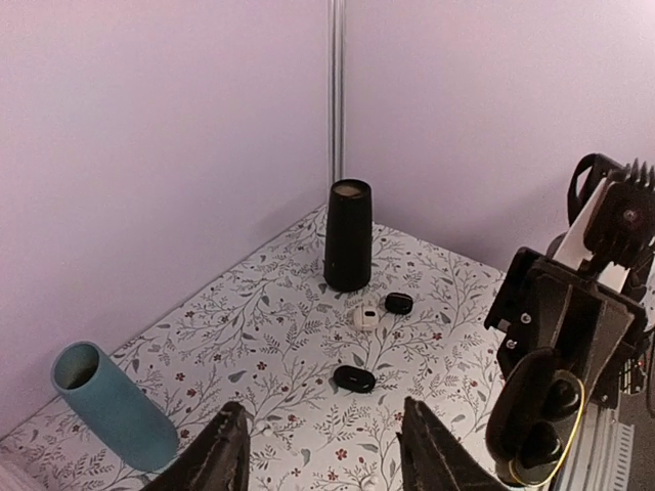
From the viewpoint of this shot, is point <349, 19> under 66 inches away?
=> yes
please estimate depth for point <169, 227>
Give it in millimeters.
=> 587
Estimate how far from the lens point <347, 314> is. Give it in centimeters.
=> 64.6
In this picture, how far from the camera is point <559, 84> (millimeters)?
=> 520
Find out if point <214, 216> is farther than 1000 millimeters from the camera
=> no
